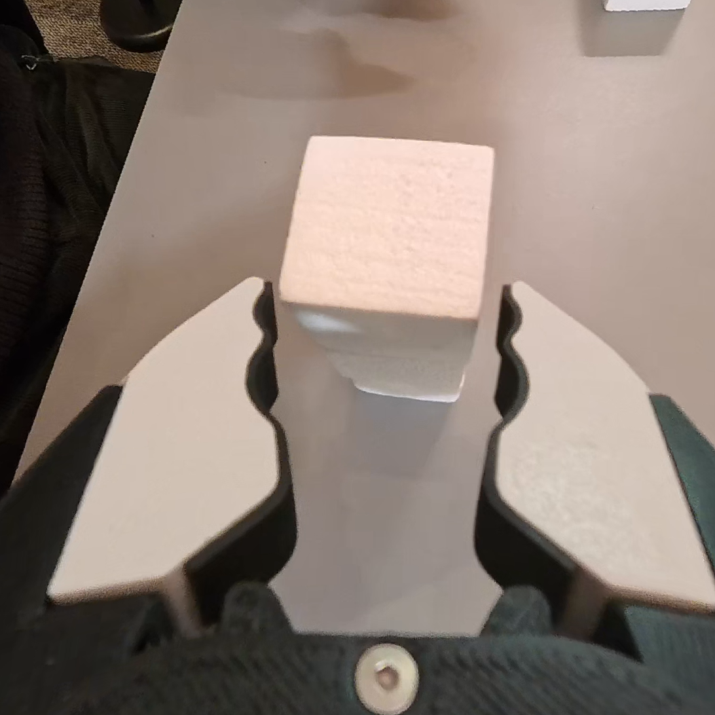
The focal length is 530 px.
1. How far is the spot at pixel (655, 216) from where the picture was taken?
approximately 26.7cm
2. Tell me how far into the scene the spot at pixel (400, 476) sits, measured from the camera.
approximately 26.0cm
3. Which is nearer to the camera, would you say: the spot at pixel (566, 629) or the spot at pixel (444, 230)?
the spot at pixel (566, 629)
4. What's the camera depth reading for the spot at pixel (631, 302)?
approximately 26.1cm
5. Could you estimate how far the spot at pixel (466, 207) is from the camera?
approximately 12.5cm
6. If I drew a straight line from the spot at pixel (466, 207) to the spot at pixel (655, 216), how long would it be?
approximately 19.9cm
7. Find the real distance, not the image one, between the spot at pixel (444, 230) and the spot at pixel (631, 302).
approximately 18.1cm
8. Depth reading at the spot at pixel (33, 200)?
approximately 35.0cm
